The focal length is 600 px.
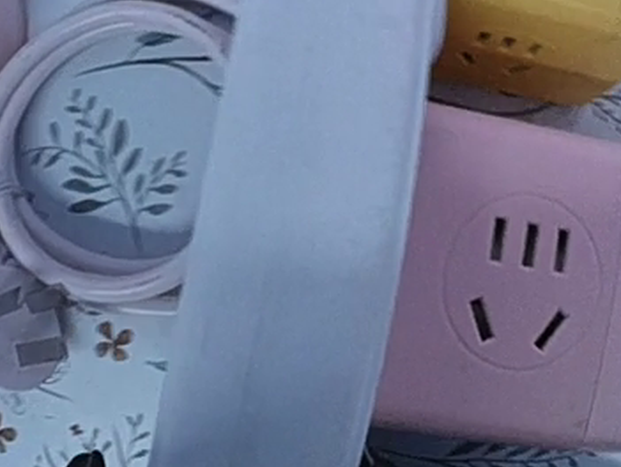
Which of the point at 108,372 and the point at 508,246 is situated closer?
the point at 508,246

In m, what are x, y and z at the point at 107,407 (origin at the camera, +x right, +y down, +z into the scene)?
(-0.060, 0.054, 0.171)

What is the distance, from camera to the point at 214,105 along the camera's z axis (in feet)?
0.573

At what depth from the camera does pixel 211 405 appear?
0.264ft

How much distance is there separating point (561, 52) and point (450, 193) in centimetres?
5.2

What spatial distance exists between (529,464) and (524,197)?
0.303 ft

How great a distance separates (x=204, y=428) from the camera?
0.263ft

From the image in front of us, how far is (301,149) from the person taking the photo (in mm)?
83

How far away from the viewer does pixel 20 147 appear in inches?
7.07

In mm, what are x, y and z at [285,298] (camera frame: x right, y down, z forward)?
(-3, 9, 82)

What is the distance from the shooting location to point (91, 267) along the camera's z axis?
0.554 feet

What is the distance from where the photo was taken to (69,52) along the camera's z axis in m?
0.173

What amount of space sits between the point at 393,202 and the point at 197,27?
10.7 centimetres

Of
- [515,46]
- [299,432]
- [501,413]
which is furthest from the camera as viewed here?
[515,46]

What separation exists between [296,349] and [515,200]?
0.053 metres

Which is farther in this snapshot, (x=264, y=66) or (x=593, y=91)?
(x=593, y=91)

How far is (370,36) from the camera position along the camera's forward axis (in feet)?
0.280

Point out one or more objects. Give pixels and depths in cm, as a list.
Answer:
- pink cube (531,271): 10.7 cm
- white power strip (301,191): 8.3 cm
